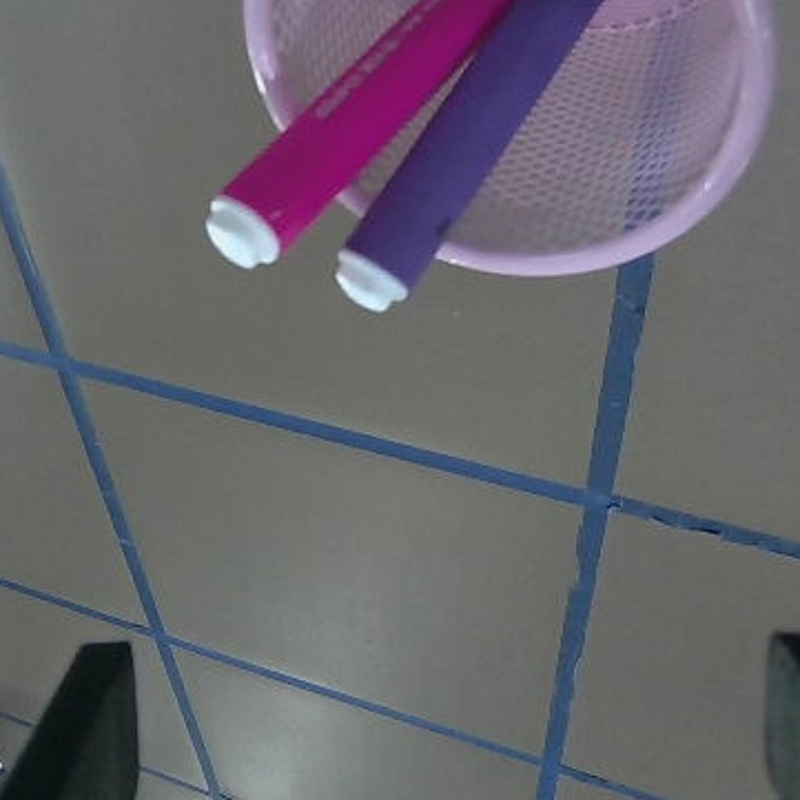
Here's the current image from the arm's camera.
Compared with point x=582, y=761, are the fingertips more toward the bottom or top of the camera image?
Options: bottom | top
top
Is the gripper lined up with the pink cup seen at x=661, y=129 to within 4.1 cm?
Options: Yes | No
No
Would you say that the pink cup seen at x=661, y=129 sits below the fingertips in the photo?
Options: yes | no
no
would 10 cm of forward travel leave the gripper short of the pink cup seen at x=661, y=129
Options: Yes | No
No
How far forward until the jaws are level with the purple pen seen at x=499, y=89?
11 mm
